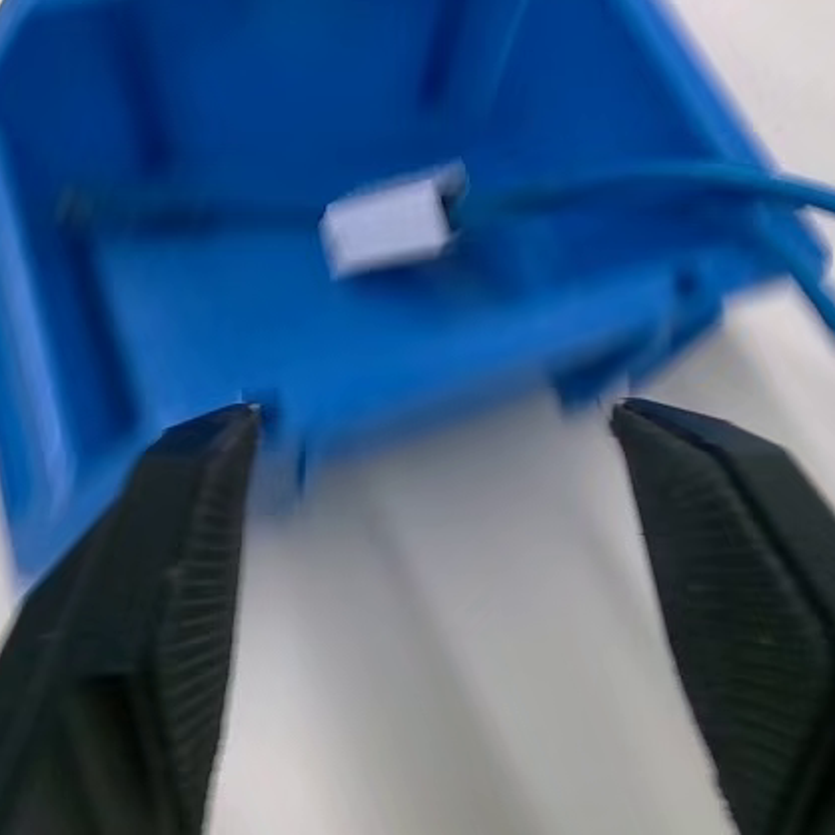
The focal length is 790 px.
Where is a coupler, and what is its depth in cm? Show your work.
Location: (394, 220)
Endpoints: (323, 240), (445, 210)
Size in pixels = sqrt((445 - 323)^2 + (240 - 210)^2) = 126 px
Actual size ≈ 3.5 cm
Distance from the camera = focal length * actual size / size in pixels = 790 * 3.5 / 126 = 21.9 cm
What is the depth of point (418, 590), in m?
0.190
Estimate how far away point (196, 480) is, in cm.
7.5
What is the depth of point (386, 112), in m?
0.223
